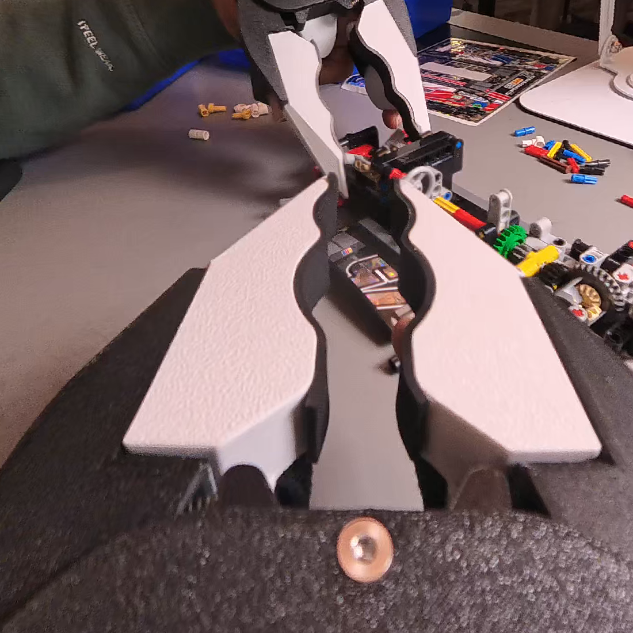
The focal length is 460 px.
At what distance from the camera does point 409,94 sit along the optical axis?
25.5 centimetres

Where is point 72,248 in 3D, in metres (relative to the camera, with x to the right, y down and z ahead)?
(-0.153, -0.048, 0.312)

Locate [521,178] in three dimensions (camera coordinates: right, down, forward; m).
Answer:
(0.142, -0.096, 0.293)

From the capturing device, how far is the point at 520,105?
36.8 centimetres

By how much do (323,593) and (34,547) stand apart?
34 mm

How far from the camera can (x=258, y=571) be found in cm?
5.5

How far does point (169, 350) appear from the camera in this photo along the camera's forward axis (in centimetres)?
8.3

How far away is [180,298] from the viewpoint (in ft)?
0.305

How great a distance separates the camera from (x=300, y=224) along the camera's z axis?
0.356ft

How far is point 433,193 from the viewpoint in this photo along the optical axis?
9.40 inches

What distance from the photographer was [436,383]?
74mm

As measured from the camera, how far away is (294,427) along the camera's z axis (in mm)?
75

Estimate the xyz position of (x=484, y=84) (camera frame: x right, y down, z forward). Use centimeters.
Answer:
(16.7, -23.1, 40.8)

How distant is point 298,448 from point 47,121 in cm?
37.1
